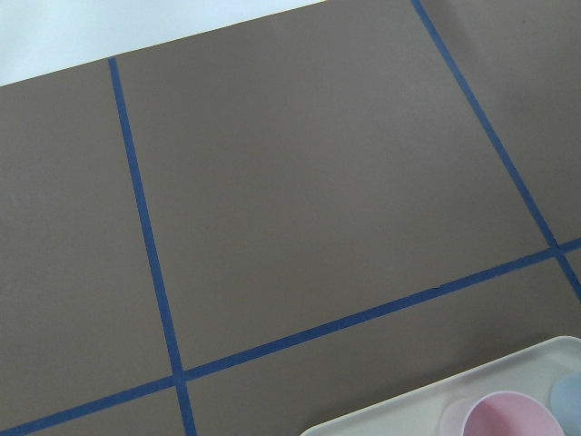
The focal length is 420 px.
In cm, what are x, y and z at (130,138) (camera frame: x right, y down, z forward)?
(-18.6, -9.5, 48.9)

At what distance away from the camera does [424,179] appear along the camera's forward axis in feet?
1.526

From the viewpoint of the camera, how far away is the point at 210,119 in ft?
1.629

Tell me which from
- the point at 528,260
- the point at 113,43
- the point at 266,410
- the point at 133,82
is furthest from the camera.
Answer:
the point at 113,43

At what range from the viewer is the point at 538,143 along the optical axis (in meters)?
0.478

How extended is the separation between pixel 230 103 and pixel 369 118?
0.166 metres

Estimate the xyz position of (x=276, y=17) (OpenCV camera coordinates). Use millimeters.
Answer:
(-19, -263, 548)

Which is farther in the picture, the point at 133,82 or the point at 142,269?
the point at 133,82

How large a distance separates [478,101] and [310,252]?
0.274 m

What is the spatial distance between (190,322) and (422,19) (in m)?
0.467

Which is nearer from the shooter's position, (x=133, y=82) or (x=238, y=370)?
(x=238, y=370)

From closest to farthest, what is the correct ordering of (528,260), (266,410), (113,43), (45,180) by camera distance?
(266,410) → (528,260) → (45,180) → (113,43)

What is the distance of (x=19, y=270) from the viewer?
0.437m

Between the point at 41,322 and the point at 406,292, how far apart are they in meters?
0.365

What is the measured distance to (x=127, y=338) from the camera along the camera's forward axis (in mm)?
412

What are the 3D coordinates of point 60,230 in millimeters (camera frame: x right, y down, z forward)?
(-247, 10, 452)

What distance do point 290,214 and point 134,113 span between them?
22.5 centimetres

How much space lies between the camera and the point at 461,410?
1.260ft

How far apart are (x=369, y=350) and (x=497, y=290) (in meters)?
0.143

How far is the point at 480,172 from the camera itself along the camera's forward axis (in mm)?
467

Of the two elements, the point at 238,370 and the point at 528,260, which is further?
the point at 528,260

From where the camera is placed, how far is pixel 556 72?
512 millimetres

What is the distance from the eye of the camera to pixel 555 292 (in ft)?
1.377
